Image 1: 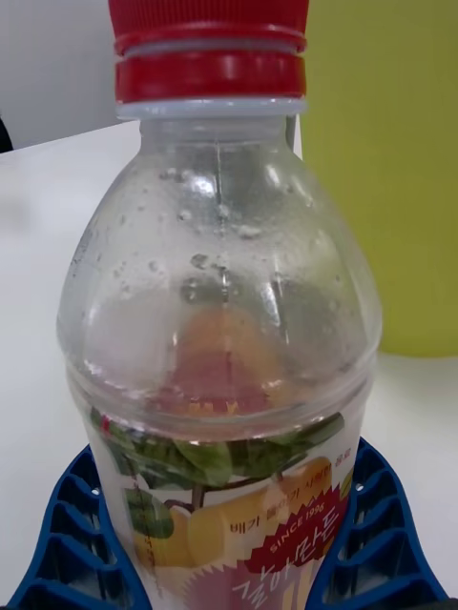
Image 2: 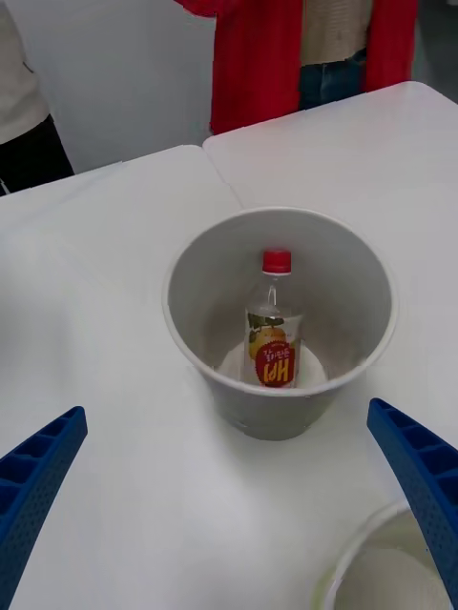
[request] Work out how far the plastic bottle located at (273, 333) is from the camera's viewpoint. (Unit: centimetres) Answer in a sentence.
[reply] It's about 41.7 cm away.
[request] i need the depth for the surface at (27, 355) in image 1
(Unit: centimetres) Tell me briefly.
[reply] Looks like 30.6 cm.
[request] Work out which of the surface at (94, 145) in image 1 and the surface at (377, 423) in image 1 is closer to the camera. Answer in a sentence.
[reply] The surface at (377, 423) in image 1 is nearer the lens.
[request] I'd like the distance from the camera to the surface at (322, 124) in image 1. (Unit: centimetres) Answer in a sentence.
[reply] I'd estimate 20.4 cm.
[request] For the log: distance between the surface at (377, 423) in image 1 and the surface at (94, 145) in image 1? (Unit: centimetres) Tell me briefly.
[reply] approx 89.7 cm
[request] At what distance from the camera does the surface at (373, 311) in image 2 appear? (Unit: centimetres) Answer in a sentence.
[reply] The surface at (373, 311) in image 2 sits about 36.5 cm away.
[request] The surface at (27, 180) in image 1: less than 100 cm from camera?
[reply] Yes.
